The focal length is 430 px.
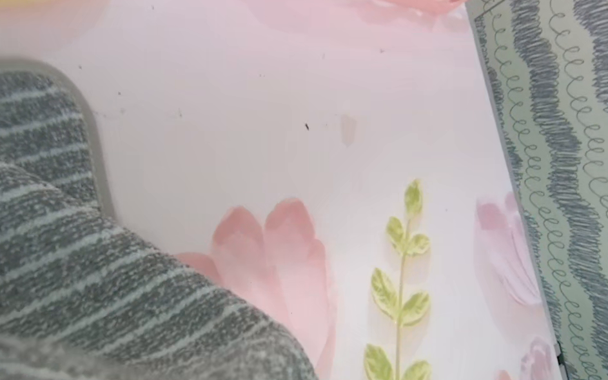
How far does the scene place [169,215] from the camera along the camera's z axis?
0.715 ft

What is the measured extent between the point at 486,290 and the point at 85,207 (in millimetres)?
287

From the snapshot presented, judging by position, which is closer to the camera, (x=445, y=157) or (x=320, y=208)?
(x=320, y=208)

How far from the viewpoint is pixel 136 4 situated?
0.23 meters

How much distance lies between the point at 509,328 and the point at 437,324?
8.0 centimetres

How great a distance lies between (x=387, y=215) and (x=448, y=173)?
0.246 ft

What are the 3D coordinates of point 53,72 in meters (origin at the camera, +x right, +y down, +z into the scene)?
(-0.119, -0.051, 0.203)

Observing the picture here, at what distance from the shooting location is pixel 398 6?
0.35 metres

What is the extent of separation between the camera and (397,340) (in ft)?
0.92

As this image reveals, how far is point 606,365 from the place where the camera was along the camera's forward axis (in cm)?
37.9

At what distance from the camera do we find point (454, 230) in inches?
13.09

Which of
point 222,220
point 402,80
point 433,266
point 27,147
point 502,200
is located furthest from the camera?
point 502,200

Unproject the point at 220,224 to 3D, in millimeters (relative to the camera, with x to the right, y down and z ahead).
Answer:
(-46, 18, 232)

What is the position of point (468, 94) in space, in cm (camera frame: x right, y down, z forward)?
(13.6, -7.3, 37.8)

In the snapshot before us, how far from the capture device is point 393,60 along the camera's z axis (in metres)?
0.34

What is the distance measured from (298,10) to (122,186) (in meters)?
0.16

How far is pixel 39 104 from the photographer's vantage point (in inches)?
7.65

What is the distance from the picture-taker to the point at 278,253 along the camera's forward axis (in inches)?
9.73

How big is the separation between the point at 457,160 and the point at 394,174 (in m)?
0.07

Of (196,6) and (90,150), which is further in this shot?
(196,6)

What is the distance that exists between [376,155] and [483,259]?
0.397 ft

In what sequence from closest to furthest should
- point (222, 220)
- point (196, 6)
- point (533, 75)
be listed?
point (222, 220)
point (196, 6)
point (533, 75)

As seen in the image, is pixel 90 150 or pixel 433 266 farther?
pixel 433 266
